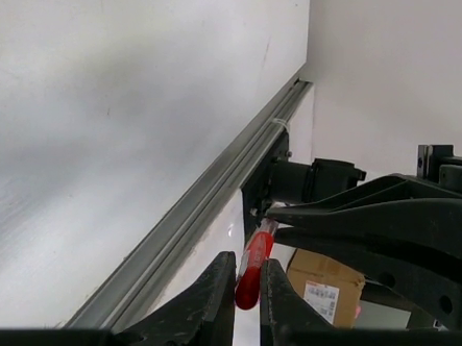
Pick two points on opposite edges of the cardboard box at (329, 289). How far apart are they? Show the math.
Actual size ≈ 17.0 cm
Opposite edges: (288, 269), (358, 304)
Apparent size = sqrt((358 - 288)^2 + (304 - 269)^2) = 78 px
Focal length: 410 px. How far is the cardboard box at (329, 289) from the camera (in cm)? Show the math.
Distance from the camera = focal length * actual size / apparent size = 410 * 17.0 / 78 = 89.4 cm
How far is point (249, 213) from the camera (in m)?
0.562
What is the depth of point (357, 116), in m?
0.818
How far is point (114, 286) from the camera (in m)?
0.332
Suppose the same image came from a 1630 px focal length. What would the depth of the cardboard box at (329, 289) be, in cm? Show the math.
Distance from the camera = focal length * actual size / apparent size = 1630 * 17.0 / 78 = 355.3 cm
